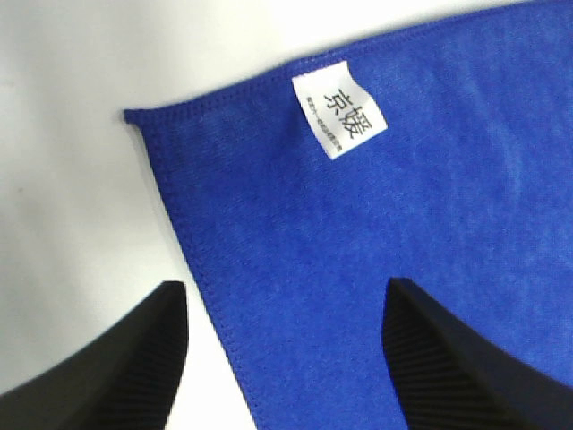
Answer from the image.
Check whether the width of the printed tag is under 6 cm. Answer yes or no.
Yes.

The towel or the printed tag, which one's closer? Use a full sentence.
The printed tag and the towel differ in depth, and the closer of them is the printed tag.

